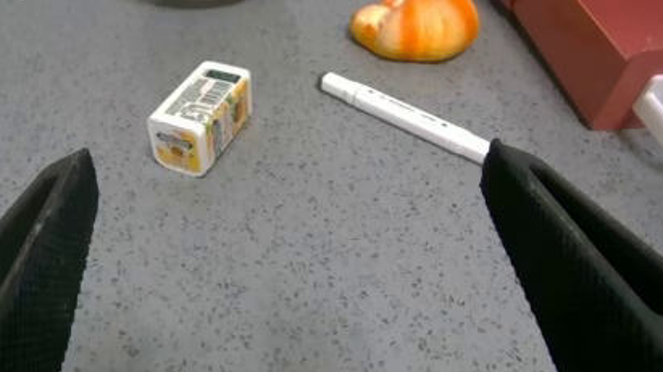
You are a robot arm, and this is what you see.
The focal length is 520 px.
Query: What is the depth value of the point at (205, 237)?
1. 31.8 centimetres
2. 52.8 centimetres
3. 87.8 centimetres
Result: 1
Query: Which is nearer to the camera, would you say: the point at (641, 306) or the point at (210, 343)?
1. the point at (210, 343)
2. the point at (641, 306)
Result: 2
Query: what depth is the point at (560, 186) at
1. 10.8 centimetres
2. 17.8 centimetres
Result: 1
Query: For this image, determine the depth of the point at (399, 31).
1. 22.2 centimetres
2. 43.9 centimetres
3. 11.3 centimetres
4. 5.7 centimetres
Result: 2
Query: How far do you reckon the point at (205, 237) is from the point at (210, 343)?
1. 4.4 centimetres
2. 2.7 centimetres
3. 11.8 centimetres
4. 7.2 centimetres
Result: 4
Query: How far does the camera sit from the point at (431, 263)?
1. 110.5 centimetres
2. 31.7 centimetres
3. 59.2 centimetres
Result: 2
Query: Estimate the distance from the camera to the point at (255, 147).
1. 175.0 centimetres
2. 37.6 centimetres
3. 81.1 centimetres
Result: 2
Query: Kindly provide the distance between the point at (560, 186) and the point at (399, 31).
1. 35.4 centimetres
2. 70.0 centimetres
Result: 1
